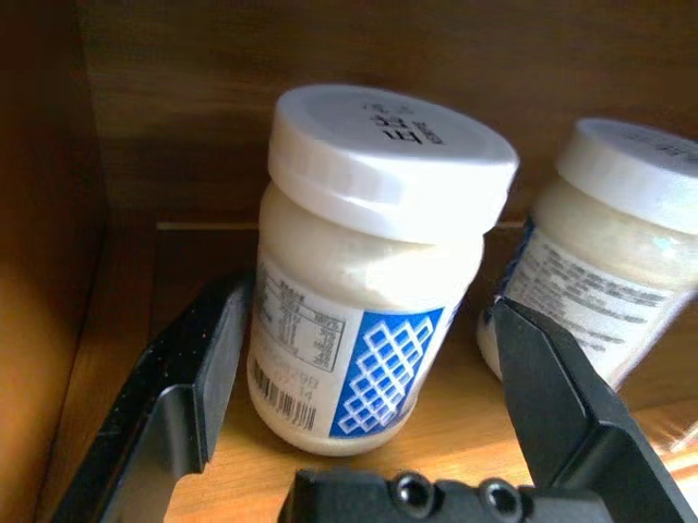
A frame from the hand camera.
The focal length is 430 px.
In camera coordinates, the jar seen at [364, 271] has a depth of 9 cm.
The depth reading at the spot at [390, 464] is 13 cm.
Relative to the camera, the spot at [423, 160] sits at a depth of 8 cm.
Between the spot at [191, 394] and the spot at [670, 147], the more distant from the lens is the spot at [670, 147].
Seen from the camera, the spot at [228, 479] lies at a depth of 12 cm.
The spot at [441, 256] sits 9 cm from the camera.
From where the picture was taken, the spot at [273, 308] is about 11 cm away.
